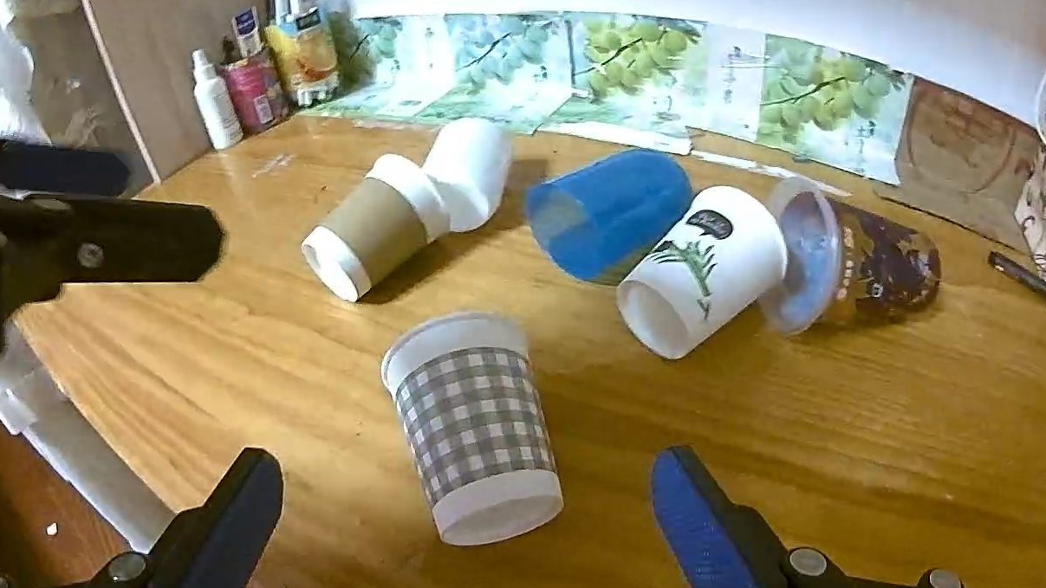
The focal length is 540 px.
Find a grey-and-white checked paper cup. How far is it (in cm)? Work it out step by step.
Location: (458, 378)
Endpoints: (444, 316), (496, 541)
Size in the image = sqrt((496 - 444)**2 + (541 - 316)**2) = 231 px
Physical size ~ 9.8 cm
Distance = focal length * physical size / size in the image = 540 * 9.8 / 231 = 22.9 cm
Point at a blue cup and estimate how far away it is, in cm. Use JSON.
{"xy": [597, 217], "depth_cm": 30.4}
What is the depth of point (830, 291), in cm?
22.8
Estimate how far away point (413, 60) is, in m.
0.633
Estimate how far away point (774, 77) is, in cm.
42.4
